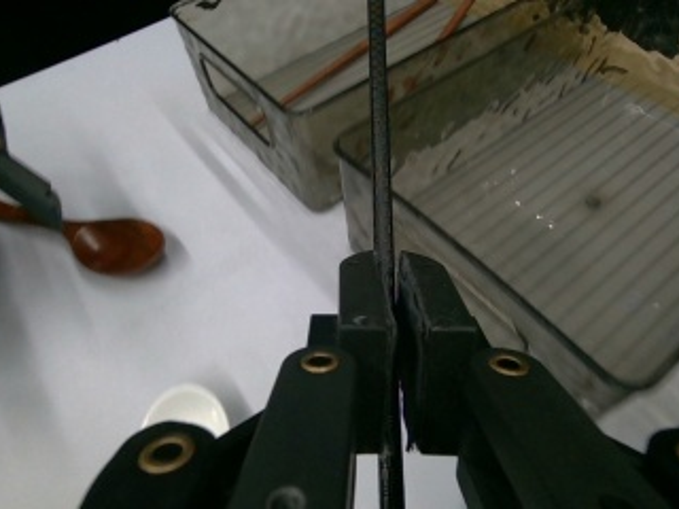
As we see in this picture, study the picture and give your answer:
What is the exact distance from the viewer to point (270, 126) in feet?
0.843

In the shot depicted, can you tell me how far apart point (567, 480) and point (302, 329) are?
0.649 feet

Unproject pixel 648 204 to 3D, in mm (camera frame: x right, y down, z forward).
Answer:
(180, -29, 267)

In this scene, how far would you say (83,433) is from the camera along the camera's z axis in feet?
0.722

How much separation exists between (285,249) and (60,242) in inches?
5.79

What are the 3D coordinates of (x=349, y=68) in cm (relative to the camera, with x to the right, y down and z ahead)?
(0.8, -14.9, 37.0)

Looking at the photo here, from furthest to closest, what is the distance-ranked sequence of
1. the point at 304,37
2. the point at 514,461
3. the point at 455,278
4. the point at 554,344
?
the point at 304,37
the point at 455,278
the point at 554,344
the point at 514,461

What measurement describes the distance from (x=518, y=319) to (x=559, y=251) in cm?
11.3

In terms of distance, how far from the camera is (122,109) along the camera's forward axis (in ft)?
1.214

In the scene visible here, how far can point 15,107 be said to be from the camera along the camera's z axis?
0.385 meters

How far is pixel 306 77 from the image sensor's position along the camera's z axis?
1.211ft

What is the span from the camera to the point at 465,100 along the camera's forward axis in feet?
0.847

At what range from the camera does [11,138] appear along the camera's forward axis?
361mm

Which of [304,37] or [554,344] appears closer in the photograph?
[554,344]

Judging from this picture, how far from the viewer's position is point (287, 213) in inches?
11.38

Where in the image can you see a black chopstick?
[380,136]

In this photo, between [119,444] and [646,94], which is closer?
[119,444]

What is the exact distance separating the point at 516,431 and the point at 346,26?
40.2 cm
